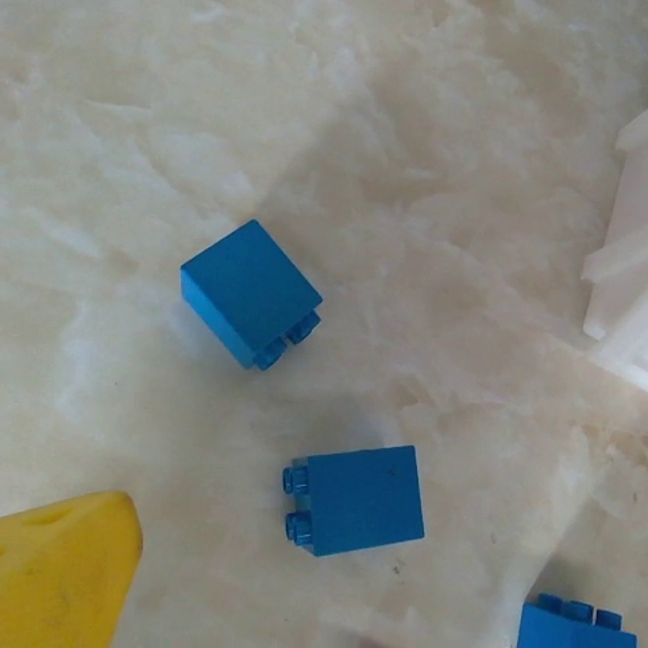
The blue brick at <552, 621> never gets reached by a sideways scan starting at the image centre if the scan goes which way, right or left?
left

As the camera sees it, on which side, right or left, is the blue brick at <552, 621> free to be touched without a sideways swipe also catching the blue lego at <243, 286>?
right

